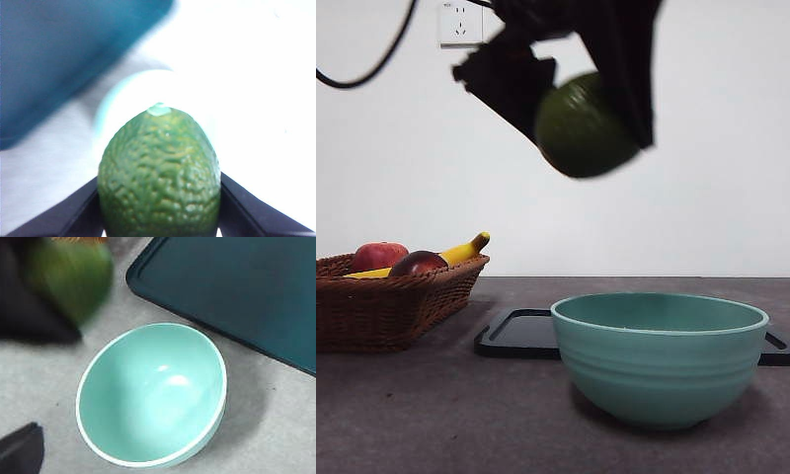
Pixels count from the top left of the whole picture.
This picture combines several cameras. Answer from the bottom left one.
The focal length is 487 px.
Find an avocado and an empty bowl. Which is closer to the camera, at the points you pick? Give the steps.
Avocado: at (71, 278), depth ≈ 29.5 cm
Empty bowl: at (151, 394), depth ≈ 42.6 cm
Compare the depths: 29.5 < 42.6
Closer: avocado
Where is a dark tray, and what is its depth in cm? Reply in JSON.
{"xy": [279, 282], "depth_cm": 47.0}
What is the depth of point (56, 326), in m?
0.29
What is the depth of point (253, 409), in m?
0.41
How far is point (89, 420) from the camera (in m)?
0.38
